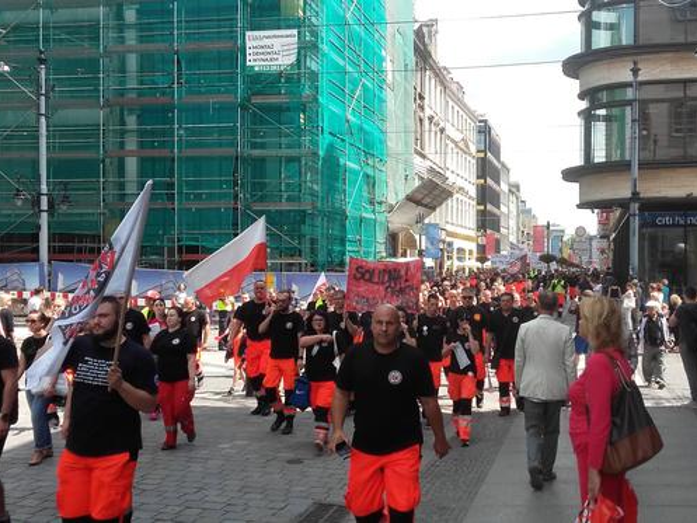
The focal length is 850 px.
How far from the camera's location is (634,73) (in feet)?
83.3

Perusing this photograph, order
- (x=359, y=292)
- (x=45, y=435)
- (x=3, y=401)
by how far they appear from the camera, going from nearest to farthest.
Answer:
(x=3, y=401) < (x=45, y=435) < (x=359, y=292)

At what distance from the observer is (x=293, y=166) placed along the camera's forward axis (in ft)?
102

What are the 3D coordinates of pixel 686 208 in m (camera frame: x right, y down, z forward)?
(12.72, -2.01, 31.55)

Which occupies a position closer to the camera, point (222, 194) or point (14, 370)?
point (14, 370)

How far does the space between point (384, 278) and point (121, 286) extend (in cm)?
614

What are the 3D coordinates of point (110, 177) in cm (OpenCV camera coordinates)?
(-893, -316, 3233)

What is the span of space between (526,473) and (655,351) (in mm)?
6471

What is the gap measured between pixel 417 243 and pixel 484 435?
40760 millimetres

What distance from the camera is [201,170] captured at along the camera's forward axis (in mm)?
31616

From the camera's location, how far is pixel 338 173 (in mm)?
33640

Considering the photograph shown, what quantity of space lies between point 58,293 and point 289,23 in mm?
13257

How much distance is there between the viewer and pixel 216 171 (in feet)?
103

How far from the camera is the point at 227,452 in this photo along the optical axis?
931cm

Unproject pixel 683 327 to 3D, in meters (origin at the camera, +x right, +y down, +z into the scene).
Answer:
(4.69, 0.92, 11.73)

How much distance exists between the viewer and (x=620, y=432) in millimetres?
4528

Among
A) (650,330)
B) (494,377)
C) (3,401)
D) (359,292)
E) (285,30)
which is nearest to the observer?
(3,401)

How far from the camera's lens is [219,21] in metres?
31.2

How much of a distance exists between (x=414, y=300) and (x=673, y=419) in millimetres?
3705

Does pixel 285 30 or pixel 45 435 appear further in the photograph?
pixel 285 30

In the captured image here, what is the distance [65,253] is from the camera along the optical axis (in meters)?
33.5

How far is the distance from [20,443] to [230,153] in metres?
21.7

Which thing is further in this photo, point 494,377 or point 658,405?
point 494,377
